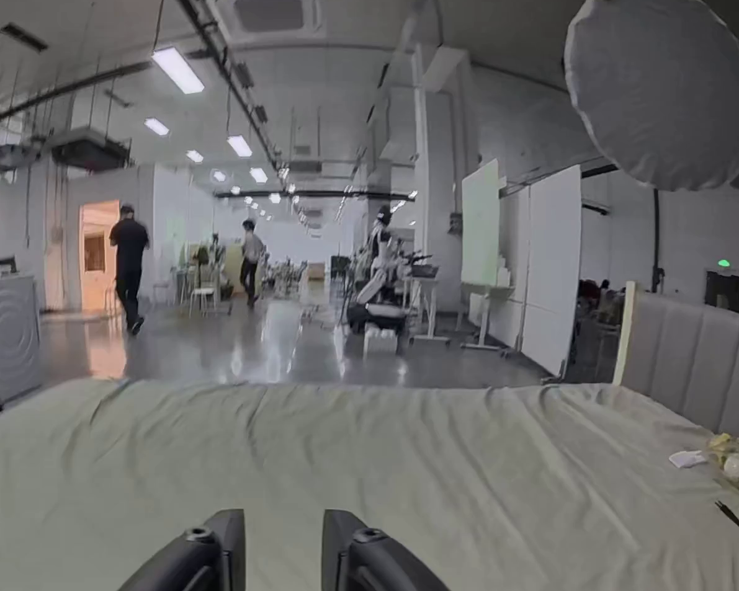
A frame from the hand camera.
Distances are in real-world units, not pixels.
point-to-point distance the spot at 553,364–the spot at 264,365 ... 2.56 metres
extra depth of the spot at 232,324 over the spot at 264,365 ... 1.79 metres
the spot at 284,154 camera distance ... 8.01 metres
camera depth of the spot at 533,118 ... 7.15 metres
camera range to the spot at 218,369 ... 2.75 metres
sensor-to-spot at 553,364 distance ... 2.87 metres
